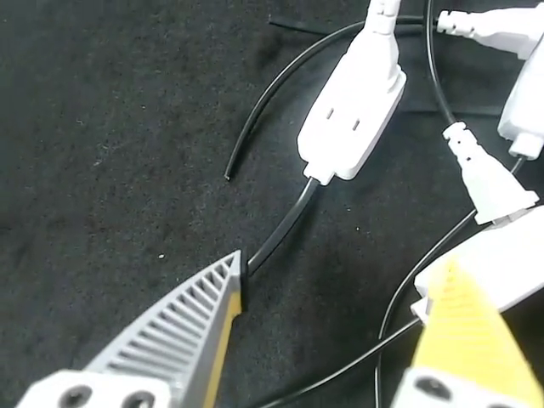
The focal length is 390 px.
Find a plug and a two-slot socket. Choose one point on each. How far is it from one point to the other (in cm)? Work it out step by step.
Plug: at (350, 114), depth ≈ 16.1 cm
Two-slot socket: at (329, 115), depth ≈ 16.3 cm
Offset across the image ≈ 0.8 cm
Depth offset = 16.3 - 16.1 = 0.2 cm
Distance = sqrt(offset across the image^2 + depth offset^2) = sqrt(0.8^2 + 0.2^2) = 0.8 cm
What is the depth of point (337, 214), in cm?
17.2
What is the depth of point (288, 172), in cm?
18.2
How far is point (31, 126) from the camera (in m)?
0.216
